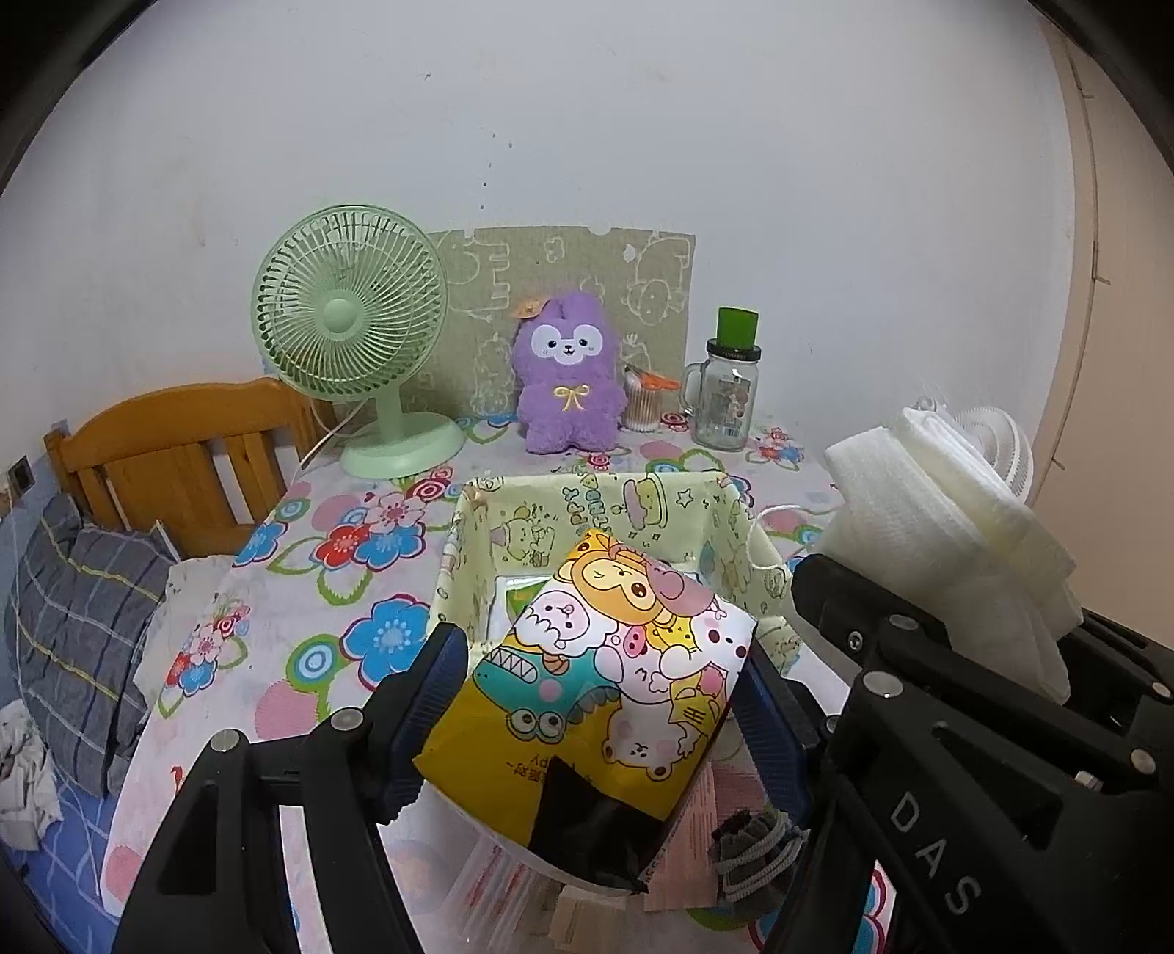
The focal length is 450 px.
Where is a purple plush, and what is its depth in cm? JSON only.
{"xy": [572, 402], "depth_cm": 53.8}
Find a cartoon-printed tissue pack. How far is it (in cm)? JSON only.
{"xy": [613, 677], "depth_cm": 8.6}
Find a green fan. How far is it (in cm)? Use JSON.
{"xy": [352, 289], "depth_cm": 34.9}
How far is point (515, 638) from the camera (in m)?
0.085
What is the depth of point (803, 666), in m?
0.295
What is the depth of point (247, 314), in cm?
50.7
